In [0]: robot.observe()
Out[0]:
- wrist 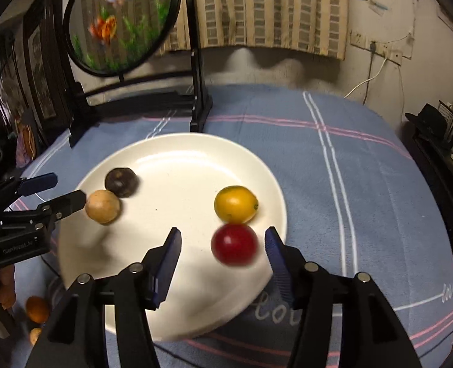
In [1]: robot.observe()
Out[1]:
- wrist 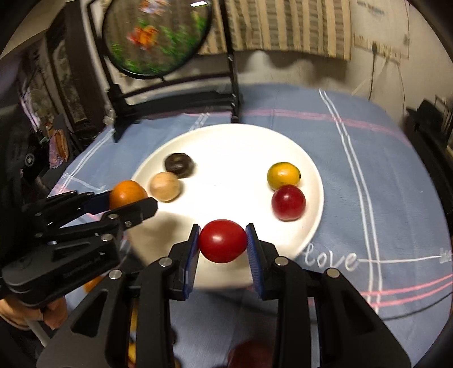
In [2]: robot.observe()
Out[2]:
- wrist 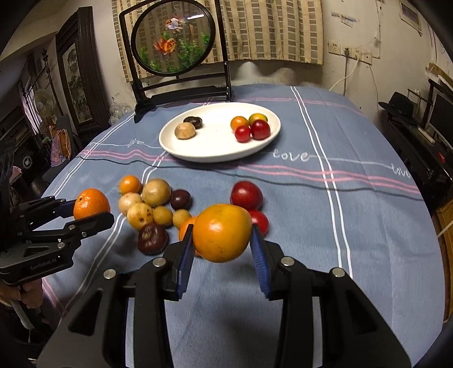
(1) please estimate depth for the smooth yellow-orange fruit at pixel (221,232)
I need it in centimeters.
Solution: I'd estimate 9.4 centimetres.
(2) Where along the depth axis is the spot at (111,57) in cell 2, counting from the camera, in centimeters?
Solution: Depth: 98.5 centimetres.
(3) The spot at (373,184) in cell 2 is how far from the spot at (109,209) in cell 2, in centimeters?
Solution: It comes to 36.6 centimetres.
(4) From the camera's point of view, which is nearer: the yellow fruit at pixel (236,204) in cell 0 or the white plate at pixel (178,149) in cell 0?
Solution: Closer: the yellow fruit
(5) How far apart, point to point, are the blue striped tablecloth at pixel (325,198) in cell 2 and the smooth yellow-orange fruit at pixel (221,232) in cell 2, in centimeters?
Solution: Somewhere around 18.6 centimetres.
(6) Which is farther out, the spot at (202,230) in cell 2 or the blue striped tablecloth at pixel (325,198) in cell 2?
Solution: That would be the blue striped tablecloth at pixel (325,198) in cell 2.
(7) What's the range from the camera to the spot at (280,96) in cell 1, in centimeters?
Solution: It's roughly 39.4 centimetres from the lens.
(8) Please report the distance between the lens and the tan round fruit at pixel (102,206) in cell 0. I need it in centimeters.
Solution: It's about 17.6 centimetres away.
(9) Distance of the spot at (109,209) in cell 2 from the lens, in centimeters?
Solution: 15.4 centimetres, roughly.
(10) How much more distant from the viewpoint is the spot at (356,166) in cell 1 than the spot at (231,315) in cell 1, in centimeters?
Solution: Roughly 7.9 centimetres farther from the camera.
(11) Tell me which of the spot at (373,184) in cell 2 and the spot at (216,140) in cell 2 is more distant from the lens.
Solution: I'd go with the spot at (216,140) in cell 2.
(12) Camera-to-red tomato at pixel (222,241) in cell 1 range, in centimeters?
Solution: The depth is 10.2 centimetres.
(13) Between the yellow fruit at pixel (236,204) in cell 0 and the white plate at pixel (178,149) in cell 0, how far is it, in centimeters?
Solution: Around 13.5 centimetres.
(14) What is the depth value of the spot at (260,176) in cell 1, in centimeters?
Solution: Maybe 23.8 centimetres.
